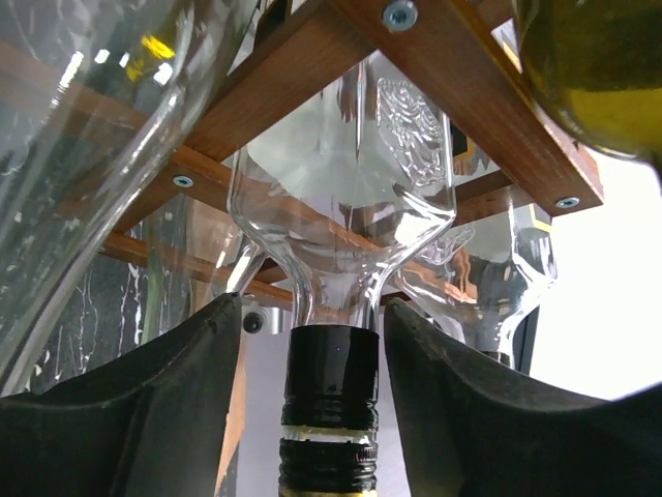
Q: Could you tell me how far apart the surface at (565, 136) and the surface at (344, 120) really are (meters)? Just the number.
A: 0.070
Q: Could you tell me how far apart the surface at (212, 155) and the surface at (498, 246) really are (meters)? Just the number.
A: 0.130
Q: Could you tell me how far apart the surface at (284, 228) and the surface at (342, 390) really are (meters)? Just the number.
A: 0.048
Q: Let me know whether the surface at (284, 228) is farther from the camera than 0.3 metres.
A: No
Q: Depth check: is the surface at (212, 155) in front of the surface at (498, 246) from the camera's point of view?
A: Yes
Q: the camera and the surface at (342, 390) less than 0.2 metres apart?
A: Yes
